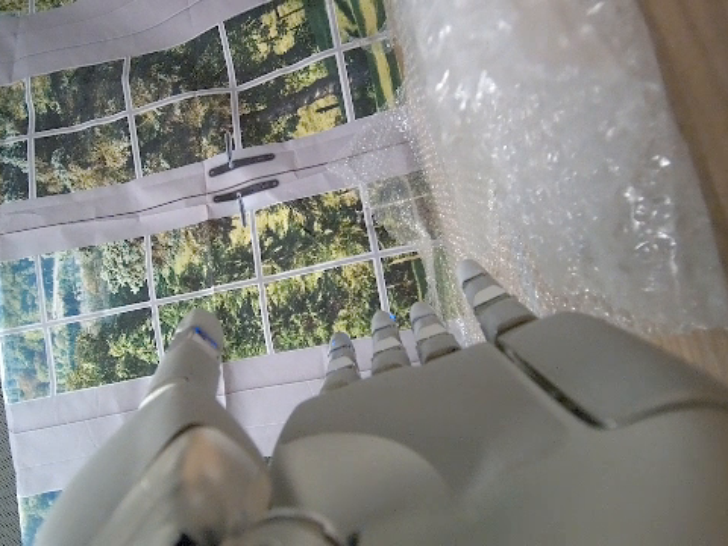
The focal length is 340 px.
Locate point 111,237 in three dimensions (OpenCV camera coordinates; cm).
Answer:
(-45.6, -5.9, 55.6)

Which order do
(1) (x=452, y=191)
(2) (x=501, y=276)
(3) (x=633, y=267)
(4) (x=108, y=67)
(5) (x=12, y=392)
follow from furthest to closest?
(4) (x=108, y=67)
(5) (x=12, y=392)
(1) (x=452, y=191)
(2) (x=501, y=276)
(3) (x=633, y=267)

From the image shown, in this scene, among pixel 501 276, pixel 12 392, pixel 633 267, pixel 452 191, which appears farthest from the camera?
pixel 12 392

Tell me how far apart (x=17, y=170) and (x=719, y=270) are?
2.896 ft

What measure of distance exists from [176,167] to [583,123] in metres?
0.621

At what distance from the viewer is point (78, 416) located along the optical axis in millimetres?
521

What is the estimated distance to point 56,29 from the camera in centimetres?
61.1

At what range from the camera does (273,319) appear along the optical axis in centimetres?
54.9

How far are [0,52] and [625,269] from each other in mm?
1018

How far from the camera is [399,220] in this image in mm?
547

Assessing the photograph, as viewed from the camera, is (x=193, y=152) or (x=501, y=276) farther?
(x=193, y=152)

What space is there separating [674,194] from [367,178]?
463 mm

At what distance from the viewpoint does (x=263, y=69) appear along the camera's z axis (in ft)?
1.944

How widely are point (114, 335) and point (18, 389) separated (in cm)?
18.6

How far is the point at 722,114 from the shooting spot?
0.116 meters

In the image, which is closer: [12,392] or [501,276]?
[501,276]

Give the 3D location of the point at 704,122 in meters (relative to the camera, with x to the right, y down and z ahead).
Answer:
(0.105, -0.043, 0.121)

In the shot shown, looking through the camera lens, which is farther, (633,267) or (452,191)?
(452,191)

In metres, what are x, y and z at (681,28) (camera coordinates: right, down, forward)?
(0.098, -0.070, 0.121)

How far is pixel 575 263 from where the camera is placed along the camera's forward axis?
0.548 ft

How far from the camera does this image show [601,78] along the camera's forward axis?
5.23 inches

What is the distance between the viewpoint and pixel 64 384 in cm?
52.2

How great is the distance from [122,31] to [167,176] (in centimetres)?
29.9
